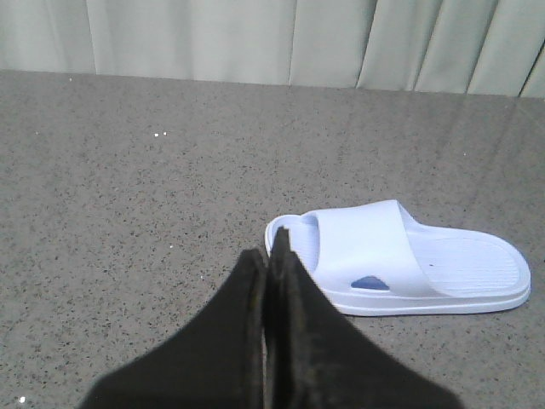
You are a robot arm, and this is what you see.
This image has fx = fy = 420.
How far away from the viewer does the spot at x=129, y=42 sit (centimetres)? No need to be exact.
Depth: 66 cm.

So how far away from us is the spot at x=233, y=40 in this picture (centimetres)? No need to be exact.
I'd say 67 cm.

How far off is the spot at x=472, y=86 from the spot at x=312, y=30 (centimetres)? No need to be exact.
It comes to 30 cm.

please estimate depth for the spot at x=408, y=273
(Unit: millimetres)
Approximately 335 mm.

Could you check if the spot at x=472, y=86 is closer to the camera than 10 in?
No.

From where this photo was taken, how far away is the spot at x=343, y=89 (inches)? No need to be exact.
About 28 in from the camera.

